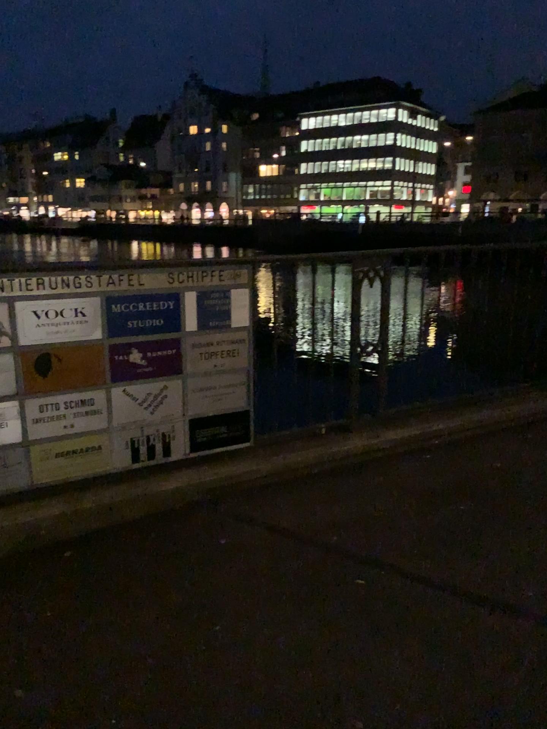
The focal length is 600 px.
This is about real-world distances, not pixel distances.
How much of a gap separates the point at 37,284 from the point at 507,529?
86.5 inches

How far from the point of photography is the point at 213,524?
2650 mm

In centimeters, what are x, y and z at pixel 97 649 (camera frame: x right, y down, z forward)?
(-56, 93, 192)

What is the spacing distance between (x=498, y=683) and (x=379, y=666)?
1.11ft

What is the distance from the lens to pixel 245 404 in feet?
9.81

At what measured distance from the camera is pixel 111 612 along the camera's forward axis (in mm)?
2098

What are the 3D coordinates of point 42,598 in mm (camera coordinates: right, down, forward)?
(-835, 878, 2195)

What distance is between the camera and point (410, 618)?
6.60 ft

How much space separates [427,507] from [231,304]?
1304 millimetres

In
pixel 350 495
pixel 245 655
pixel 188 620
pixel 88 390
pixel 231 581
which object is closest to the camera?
pixel 245 655

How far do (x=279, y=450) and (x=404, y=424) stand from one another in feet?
2.74

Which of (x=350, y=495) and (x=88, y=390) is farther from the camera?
(x=350, y=495)

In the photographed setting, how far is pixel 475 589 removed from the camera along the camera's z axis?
2.15m

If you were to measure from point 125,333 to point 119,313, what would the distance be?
9 cm

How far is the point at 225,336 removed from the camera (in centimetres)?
287

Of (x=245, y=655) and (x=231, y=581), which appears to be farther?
(x=231, y=581)

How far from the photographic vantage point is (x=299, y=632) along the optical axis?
1.96 meters

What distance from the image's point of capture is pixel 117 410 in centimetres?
269

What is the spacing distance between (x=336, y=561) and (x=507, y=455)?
1460 mm

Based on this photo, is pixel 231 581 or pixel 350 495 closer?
pixel 231 581

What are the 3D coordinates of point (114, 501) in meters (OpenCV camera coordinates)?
(-0.71, 0.65, 2.71)

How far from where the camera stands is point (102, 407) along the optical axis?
8.73 feet

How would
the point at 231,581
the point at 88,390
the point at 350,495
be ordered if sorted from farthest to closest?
the point at 350,495 → the point at 88,390 → the point at 231,581
